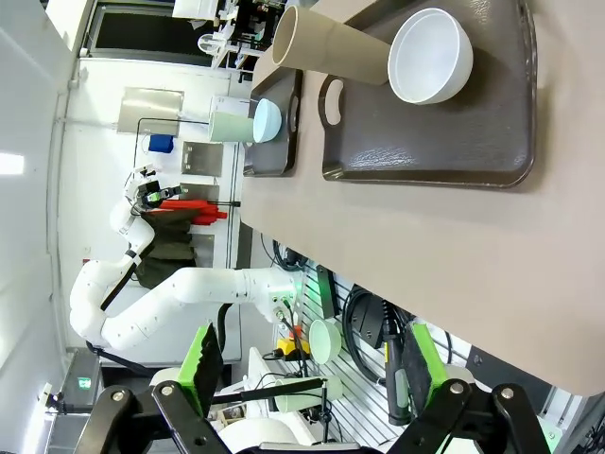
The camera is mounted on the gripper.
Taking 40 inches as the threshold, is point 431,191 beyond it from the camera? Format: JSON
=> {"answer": false}
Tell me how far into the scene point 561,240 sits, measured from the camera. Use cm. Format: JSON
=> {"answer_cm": 23.8}
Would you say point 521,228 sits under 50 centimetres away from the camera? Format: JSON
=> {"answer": true}
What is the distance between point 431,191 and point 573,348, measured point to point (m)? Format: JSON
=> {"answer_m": 0.243}
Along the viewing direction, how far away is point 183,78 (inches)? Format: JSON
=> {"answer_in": 160.7}
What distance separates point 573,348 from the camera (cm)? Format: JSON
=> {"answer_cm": 21.6}
